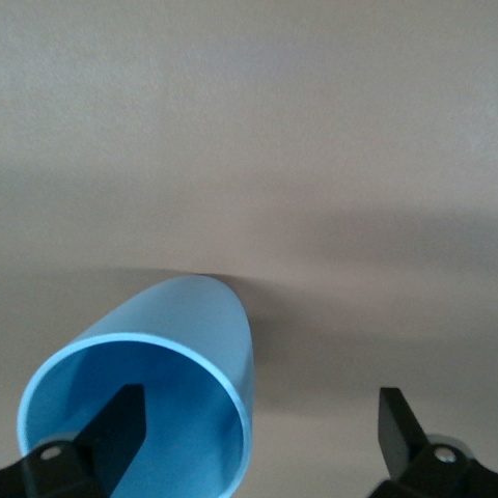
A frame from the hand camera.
Estimate the left/right move needed to align the gripper with the cup at <194, 325>. I need it in cm. Use a full sentence.
To be in line with the cup at <194, 325>, the fingertips should slide 2.5 cm left.
What's the distance to the cup at <194, 325> from the camera position? I need it in cm. Use a full sentence.
The camera is separated from the cup at <194, 325> by 14.8 cm.
Up or down in the image to point at the cup at <194, 325>? Use a full sentence.
For the fingers to point right at the cup at <194, 325>, the wrist-cam view says move up.
